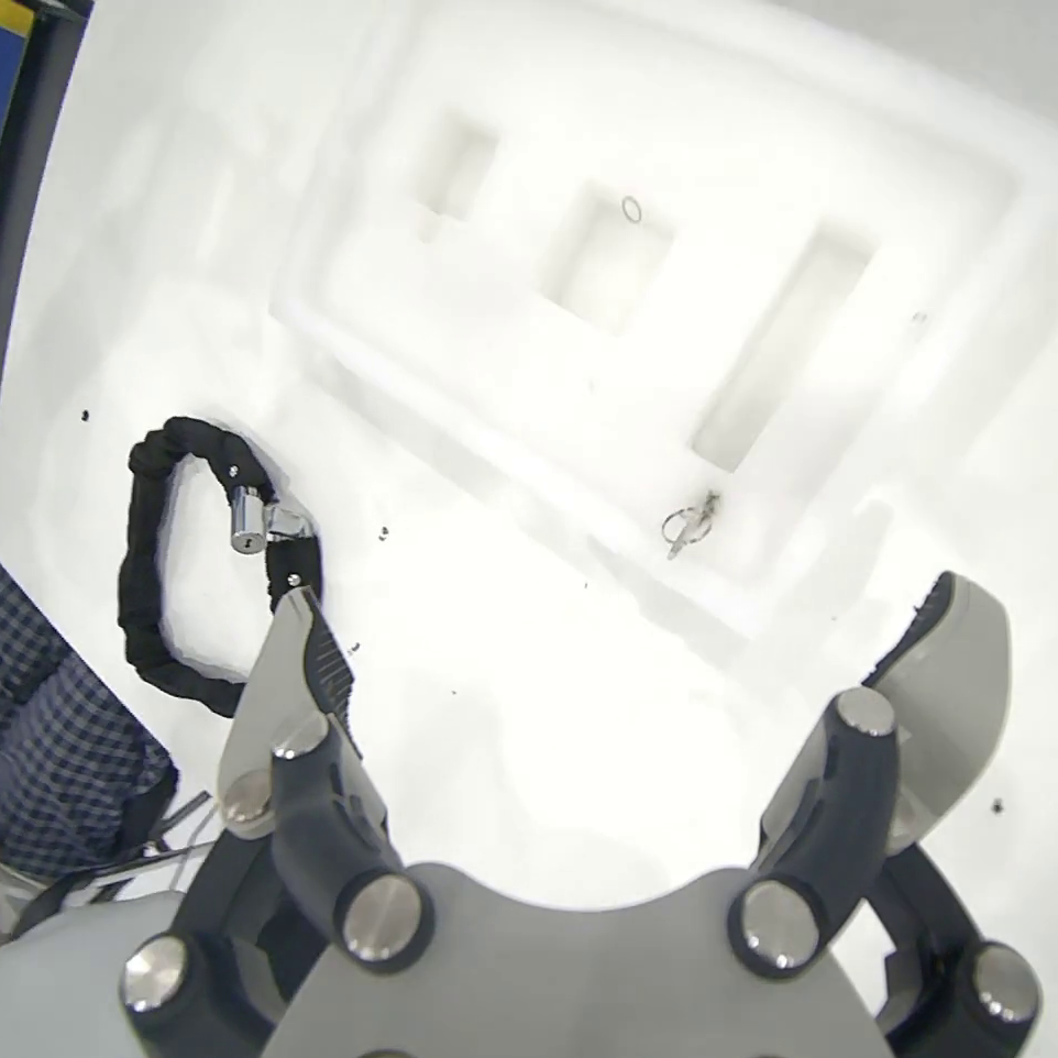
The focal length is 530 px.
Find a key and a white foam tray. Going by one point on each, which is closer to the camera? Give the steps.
Key: pixel (690, 524), depth ≈ 22.7 cm
White foam tray: pixel (751, 165), depth ≈ 20.2 cm
Compare the depths: 20.2 < 22.7
Closer to the camera: white foam tray
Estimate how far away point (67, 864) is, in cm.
67.0
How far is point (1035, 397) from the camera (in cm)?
20.2
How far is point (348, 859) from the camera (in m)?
0.066
